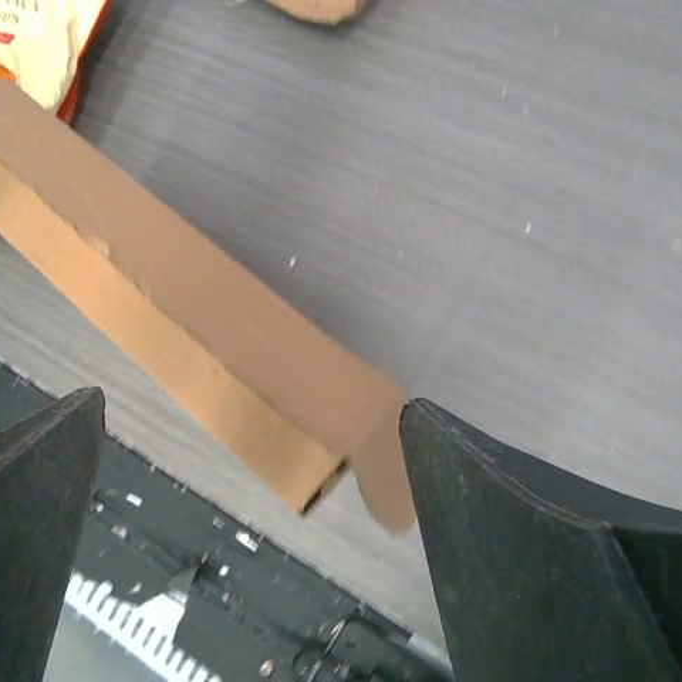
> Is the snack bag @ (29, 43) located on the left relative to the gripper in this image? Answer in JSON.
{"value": true}
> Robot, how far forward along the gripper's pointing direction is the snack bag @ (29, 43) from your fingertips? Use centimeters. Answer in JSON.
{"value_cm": 39.9}
